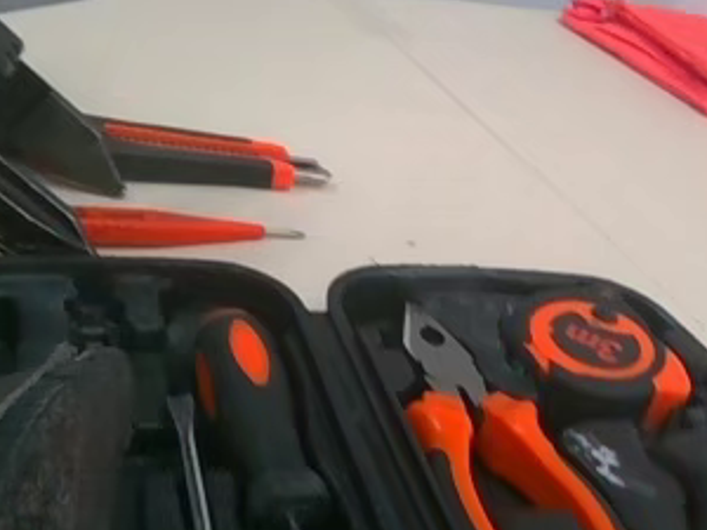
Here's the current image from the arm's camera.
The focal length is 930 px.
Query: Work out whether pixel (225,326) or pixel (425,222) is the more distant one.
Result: Pixel (425,222) is further.
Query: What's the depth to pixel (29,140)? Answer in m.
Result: Looks like 0.388 m.
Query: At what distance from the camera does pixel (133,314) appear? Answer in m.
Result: I'd estimate 0.298 m.
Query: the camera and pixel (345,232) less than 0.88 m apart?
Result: yes
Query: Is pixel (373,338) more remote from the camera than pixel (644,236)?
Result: no
